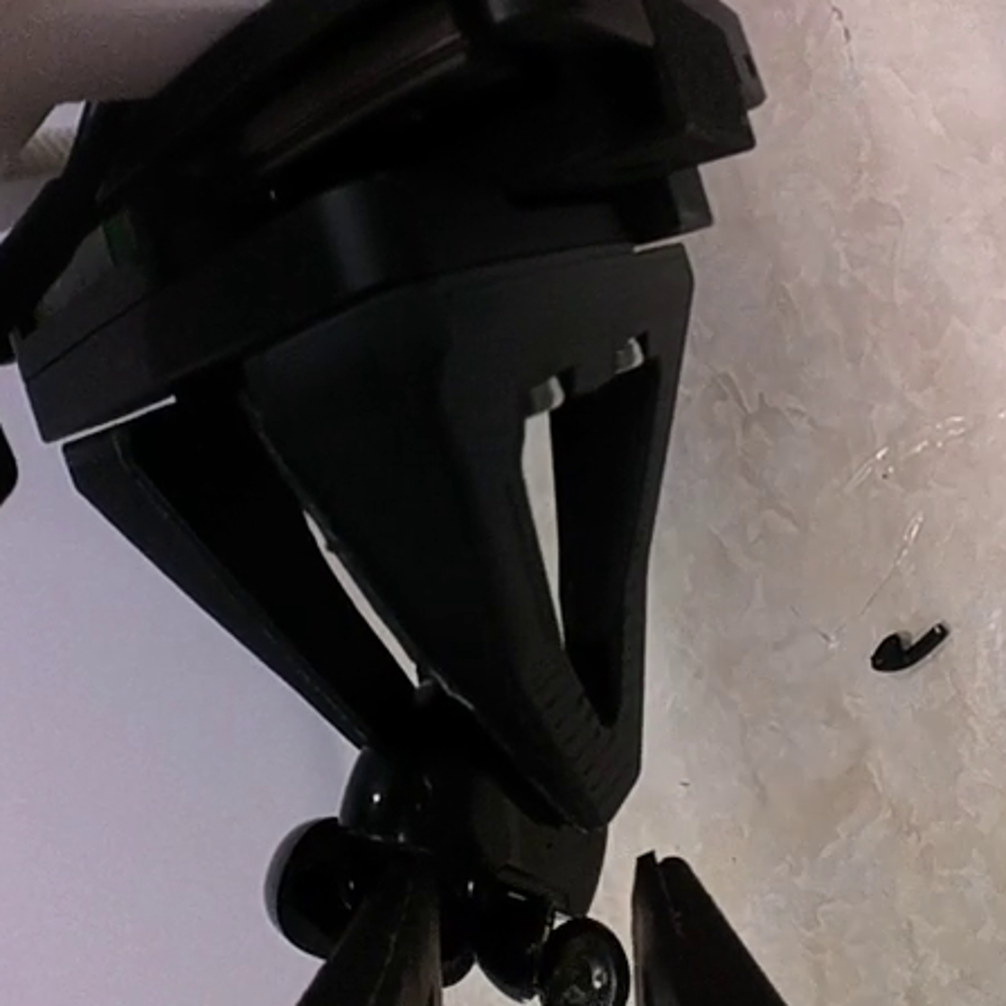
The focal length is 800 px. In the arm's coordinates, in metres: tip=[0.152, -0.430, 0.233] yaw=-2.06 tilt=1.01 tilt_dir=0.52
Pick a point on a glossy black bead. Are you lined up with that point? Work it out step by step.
Glossy black bead: at (579, 982)
Where the gripper would land if lowered vertically: (548, 887)
Offset right in the picture ≈ 0.004 m
Offset up in the picture ≈ -0.015 m
Picture right, in the arm's axes = (cos(yaw), sin(yaw)) = (cos(-2.06), sin(-2.06)) = (-0.470, -0.883)
Picture up, in the arm's axes = (-sin(yaw), cos(yaw)) = (0.883, -0.470)
Move = offset right × picture right + offset up × picture up = 0.004 × (-0.470, -0.883) + (-0.015) × (0.883, -0.470) = (-0.015, 0.004) m
New position = tip + move = (0.152, -0.430) + (-0.015, 0.004) = (0.137, -0.426) m
Distance to move = √((-0.015)² + 0.004²) = 0.016 m
Lined up (within 0.02 m)? 0.016 < 0.02, so yes
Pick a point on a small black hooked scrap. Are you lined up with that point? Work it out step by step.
Small black hooked scrap: at (903, 649)
Where the gripper would land if lowered vertically: (548, 887)
Offset right in the picture ≈ -0.062 m, after correcting for the viewing angle (in raw pixels, the point is right of the landing spot)
Offset up in the picture ≈ -0.008 m, after correcting for the viewing angle (in raw pixels, the point is above the landing spot)
Picture right, in the arm's axes = (cos(yaw), sin(yaw)) = (cos(-2.06), sin(-2.06)) = (-0.470, -0.883)
Picture up, in the arm's axes = (-sin(yaw), cos(yaw)) = (0.883, -0.470)
Move = offset right × picture right + offset up × picture up = -0.062 × (-0.470, -0.883) + (-0.008) × (0.883, -0.470) = (0.022, 0.059) m
New position = tip + move = (0.152, -0.430) + (0.022, 0.059) = (0.174, -0.371) m
Distance to move = √(0.022² + 0.059²) = 0.063 m
Lined up (within 0.02 m)? 0.063 ≥ 0.02, so no
